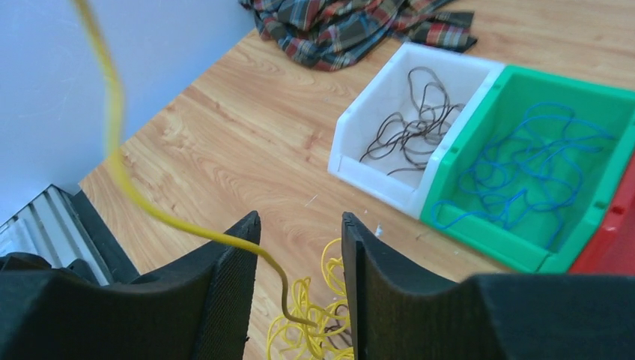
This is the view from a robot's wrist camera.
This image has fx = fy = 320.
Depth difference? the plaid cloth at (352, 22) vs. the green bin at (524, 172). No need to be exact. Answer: Roughly 7 inches
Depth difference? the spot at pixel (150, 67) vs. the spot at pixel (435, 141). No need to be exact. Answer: Roughly 8 inches
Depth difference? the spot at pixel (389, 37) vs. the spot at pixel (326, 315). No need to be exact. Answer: Roughly 8 inches
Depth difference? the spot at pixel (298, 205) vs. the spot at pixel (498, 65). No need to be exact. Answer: Roughly 3 inches
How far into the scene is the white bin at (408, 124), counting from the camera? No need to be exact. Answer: Roughly 16 inches
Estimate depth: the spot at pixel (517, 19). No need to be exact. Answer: Roughly 19 inches
